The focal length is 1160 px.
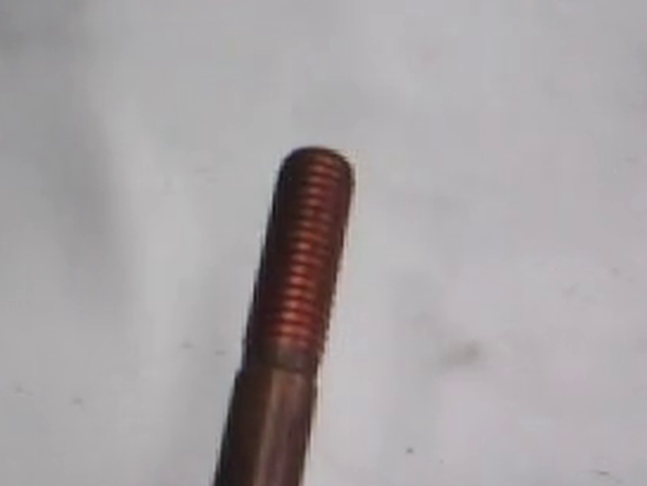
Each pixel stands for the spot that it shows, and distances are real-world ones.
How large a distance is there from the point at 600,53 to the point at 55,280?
114 mm

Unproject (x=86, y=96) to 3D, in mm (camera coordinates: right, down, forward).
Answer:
(-41, -25, 198)

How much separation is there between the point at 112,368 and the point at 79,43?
2.21 inches

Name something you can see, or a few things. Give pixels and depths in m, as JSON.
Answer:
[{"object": "copper bolt", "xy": [264, 437], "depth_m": 0.114}]

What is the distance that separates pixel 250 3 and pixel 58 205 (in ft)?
0.17

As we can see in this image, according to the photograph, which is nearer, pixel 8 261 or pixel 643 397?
pixel 8 261

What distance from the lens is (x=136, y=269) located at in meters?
0.20

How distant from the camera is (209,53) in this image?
8.11 inches

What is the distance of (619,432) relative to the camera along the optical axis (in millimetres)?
224

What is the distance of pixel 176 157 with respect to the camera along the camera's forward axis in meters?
0.20

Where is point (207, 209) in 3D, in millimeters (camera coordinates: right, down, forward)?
(-20, -6, 203)

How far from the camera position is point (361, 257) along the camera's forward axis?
0.692 ft

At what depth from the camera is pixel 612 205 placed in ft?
0.75

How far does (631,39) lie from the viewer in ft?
0.77

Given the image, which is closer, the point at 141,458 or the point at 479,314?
the point at 141,458

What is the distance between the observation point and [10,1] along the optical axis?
0.641 feet

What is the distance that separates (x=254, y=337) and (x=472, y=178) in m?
0.11

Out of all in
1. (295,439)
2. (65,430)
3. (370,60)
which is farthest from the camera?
(370,60)
